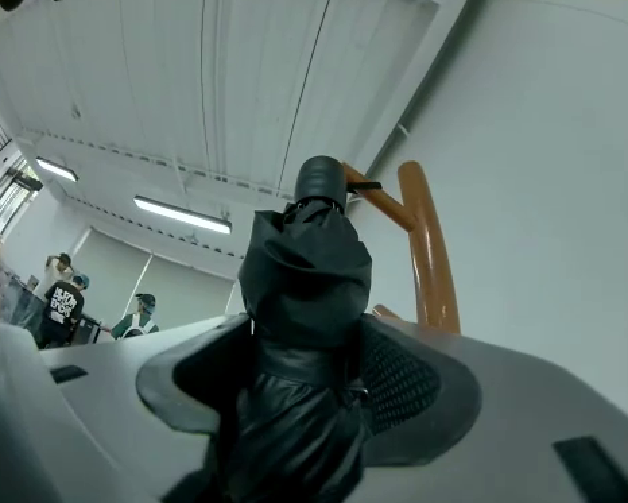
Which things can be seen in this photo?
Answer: A folded black umbrella, gripper jaws, an orange-brown post with a branching arm, ceiling lights, pale walls and a few people in the background are visible.
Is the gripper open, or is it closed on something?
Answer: It is closed around a black object, with a jaw on each side of it.
I need to know which is nearer the camera, the spot at <351, 324> or the spot at <148, 91>.
Answer: the spot at <351, 324>
Could you estimate how far the umbrella @ <303, 313> is from the camera (mm)? No need to be exact.
Answer: about 94 millimeters
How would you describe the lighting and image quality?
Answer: Indoor lighting, slightly soft, with wide-angle distortion
